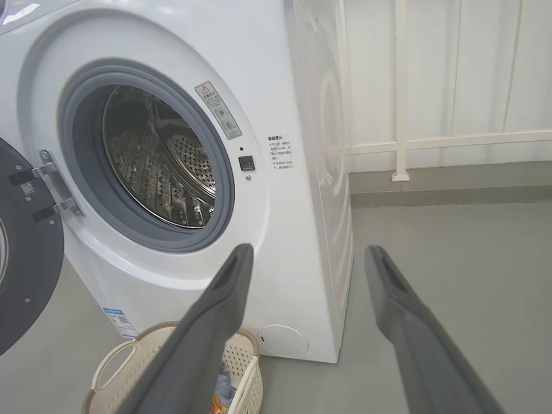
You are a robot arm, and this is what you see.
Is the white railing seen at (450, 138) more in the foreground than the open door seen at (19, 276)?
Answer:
no
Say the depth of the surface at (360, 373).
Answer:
approx. 55.6cm
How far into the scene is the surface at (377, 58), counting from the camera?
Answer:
approx. 110.1cm
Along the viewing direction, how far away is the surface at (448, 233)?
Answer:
approx. 92.7cm
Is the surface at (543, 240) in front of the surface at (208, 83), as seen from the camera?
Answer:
no
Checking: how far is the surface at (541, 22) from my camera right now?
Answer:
approx. 88.9cm
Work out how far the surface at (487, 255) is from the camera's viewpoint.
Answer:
approx. 78.8cm
